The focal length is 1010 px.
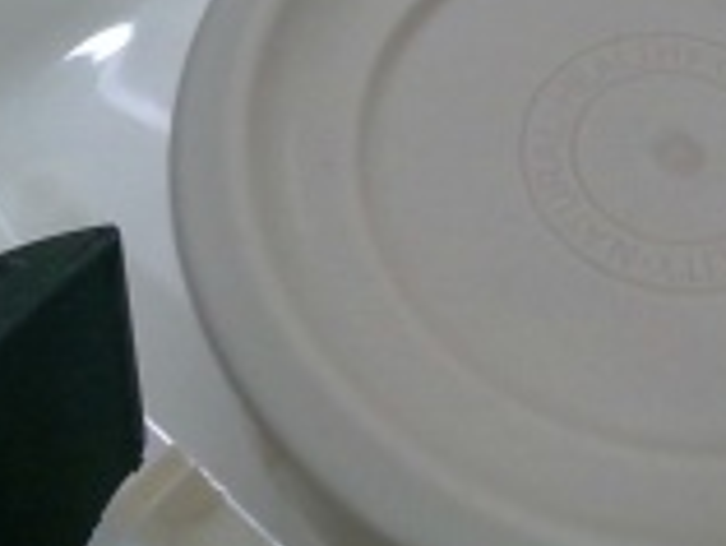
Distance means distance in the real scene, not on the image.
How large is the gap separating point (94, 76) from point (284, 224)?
13.2cm

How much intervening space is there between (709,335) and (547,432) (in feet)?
0.049

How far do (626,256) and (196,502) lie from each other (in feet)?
0.325

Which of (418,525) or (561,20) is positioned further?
(561,20)

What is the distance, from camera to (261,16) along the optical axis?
82 millimetres

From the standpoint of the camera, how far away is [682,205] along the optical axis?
0.078m

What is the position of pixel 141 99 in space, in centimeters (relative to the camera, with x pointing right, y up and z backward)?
(-4.0, 3.2, -19.3)

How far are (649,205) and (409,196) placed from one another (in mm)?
19

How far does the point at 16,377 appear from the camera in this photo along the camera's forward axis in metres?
0.076

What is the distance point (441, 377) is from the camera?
2.75 inches

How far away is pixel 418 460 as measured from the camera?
0.065 m

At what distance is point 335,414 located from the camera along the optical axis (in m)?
0.066

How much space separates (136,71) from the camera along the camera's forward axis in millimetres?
196

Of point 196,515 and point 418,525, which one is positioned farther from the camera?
point 196,515

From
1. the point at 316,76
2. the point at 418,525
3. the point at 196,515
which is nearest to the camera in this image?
the point at 418,525

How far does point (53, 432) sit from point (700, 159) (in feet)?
0.180

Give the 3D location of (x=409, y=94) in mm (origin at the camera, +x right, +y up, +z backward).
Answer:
(4, 15, -84)

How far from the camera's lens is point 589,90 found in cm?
8.3

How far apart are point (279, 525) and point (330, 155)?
88 millimetres

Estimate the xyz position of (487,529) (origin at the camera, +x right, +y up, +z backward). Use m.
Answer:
(0.008, -0.016, -0.062)

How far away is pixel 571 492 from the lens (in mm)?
65

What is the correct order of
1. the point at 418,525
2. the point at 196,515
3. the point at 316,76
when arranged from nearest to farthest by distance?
the point at 418,525
the point at 316,76
the point at 196,515
